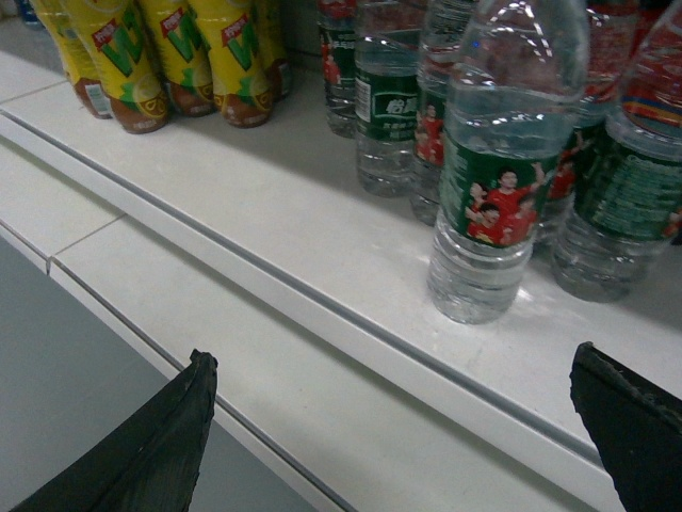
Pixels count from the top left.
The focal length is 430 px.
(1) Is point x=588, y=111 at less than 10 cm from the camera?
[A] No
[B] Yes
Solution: A
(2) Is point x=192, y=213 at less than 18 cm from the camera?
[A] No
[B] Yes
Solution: A
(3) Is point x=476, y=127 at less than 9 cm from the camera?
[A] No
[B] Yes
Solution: A
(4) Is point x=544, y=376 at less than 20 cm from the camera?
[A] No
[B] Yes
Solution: A
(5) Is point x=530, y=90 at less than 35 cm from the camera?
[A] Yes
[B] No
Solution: A
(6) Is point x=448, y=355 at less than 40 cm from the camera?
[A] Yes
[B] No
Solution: A
